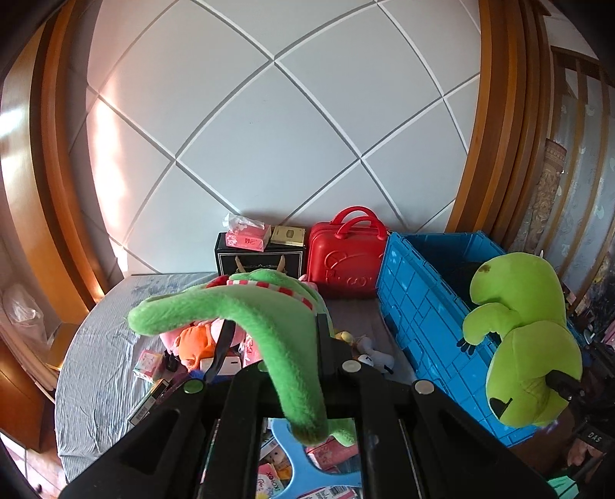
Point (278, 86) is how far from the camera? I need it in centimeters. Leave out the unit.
54.7
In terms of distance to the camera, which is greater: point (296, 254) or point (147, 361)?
point (296, 254)
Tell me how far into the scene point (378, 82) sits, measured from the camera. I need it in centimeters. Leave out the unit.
57.0
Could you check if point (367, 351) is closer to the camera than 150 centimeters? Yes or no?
yes
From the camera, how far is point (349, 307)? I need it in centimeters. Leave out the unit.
77.7
